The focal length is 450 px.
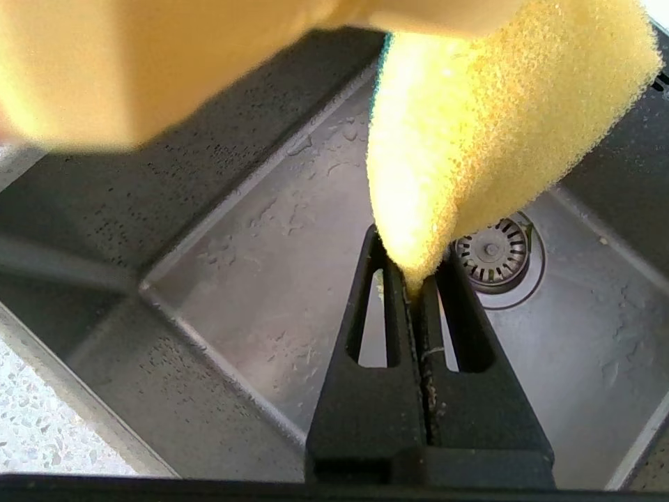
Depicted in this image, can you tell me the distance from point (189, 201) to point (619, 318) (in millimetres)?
457

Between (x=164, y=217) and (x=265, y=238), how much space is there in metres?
0.097

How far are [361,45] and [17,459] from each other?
429 mm

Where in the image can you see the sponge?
(507, 125)

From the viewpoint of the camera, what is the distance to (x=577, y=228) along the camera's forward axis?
1.588 feet

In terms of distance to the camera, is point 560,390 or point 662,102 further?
point 560,390

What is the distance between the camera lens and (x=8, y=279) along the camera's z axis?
0.272 metres

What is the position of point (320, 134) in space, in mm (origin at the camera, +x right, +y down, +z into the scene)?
(-15, -125, 487)

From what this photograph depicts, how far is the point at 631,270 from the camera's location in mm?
473

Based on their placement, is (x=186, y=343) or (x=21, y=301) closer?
(x=21, y=301)

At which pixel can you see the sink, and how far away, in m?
(249, 279), 0.449 m

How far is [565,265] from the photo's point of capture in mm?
476

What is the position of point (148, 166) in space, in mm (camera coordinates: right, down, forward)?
(-138, -62, 342)

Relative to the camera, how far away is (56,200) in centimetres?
29.5

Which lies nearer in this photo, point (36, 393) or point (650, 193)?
point (36, 393)

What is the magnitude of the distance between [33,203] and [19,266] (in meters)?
0.040

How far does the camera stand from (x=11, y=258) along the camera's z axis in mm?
282

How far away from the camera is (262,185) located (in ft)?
1.544

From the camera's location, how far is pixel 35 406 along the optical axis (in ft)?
0.717
